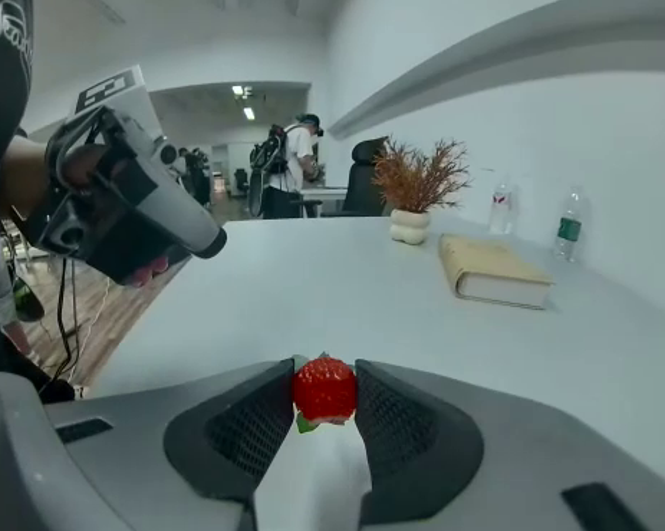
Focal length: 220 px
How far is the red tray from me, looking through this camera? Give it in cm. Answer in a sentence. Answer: This photo doesn't show any red tray.
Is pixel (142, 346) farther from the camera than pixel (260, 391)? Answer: Yes.
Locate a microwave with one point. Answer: I can't find the microwave in this picture.
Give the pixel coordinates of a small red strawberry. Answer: (323, 391)
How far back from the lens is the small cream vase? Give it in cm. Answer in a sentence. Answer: The depth of the small cream vase is 52.2 centimeters.
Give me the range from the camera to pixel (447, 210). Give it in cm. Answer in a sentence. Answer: Pixel (447, 210) is at a depth of 100.1 centimeters.
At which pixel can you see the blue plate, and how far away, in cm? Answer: I'd need a view that shows the blue plate, and this one doesn't.
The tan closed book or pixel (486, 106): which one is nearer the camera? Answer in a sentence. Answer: Weighing the tan closed book against pixel (486, 106) for camera distance, the nearer is the tan closed book.
